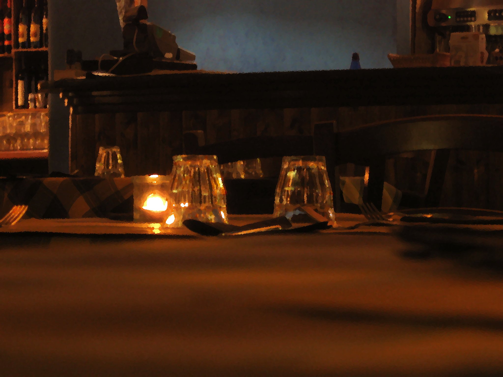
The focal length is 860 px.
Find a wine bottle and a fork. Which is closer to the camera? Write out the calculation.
Wine bottle: pixel (21, 86), depth ≈ 448.2 cm
Fork: pixel (372, 213), depth ≈ 135.4 cm
Compare the depths: 135.4 < 448.2
Answer: fork
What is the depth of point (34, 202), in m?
1.542
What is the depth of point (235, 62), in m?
4.989
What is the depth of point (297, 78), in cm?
264.9
